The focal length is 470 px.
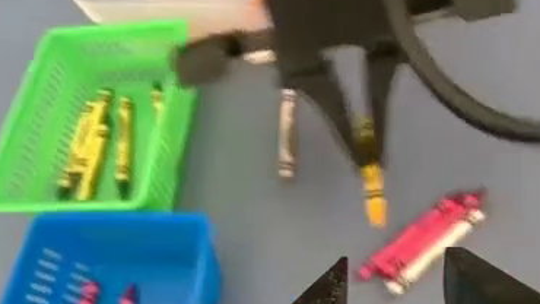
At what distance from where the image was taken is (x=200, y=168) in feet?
1.184

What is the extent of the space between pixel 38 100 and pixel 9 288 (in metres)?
0.145

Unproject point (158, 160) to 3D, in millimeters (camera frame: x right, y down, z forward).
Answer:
(-68, 6, 308)

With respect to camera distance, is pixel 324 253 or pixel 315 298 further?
pixel 324 253

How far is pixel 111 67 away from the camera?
405mm

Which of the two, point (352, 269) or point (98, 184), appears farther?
point (98, 184)

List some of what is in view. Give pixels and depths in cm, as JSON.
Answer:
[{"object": "green tray", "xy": [89, 139], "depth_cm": 38.4}, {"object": "blue tray", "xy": [107, 288], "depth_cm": 32.4}]

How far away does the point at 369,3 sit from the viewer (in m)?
0.194

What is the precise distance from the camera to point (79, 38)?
0.386 meters

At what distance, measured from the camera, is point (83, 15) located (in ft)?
1.590

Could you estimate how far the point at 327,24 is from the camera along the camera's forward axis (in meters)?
0.202

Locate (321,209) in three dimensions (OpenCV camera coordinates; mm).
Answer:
(36, 40, 320)

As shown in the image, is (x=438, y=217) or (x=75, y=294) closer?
(x=438, y=217)

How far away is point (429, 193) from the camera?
308 mm

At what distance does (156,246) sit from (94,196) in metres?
0.089

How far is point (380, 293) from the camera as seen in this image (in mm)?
281

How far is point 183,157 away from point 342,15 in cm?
20.5

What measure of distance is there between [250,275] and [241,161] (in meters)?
0.088
